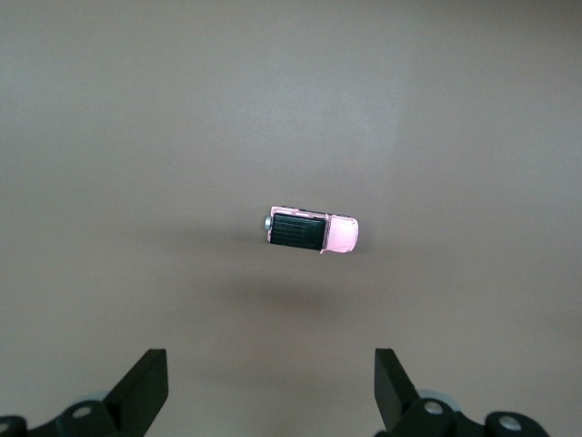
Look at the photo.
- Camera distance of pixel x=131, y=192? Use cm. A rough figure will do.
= 51
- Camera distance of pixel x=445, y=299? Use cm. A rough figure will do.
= 53
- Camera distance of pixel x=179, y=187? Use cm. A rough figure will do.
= 51
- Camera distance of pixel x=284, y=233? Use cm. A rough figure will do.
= 47
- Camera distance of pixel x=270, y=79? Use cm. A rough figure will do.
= 48
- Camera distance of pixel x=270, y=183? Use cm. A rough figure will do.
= 50
